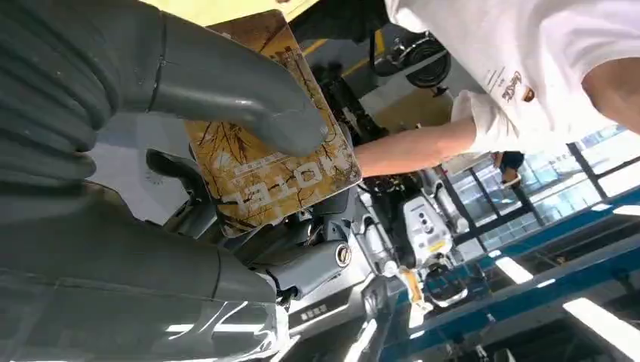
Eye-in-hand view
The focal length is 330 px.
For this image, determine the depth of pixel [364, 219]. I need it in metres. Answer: Around 1.956 metres.
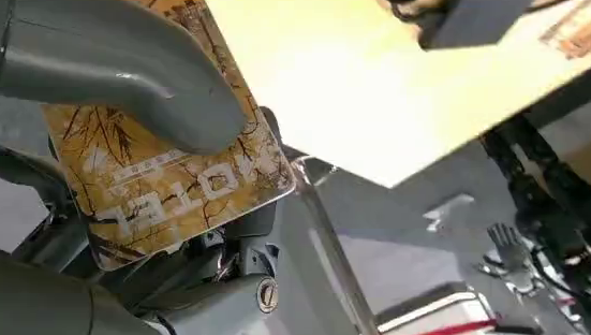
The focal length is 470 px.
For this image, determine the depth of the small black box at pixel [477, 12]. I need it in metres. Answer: Around 0.350 metres.
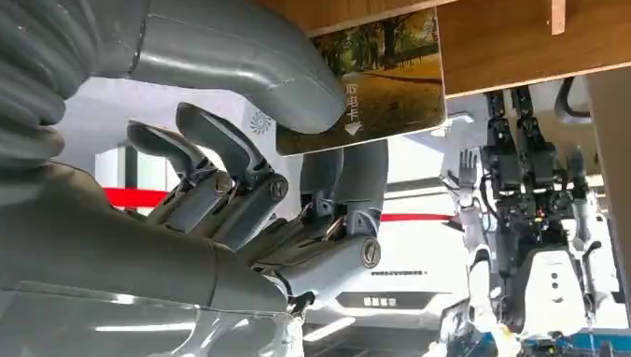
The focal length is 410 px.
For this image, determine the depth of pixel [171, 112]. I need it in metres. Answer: Around 2.915 metres.
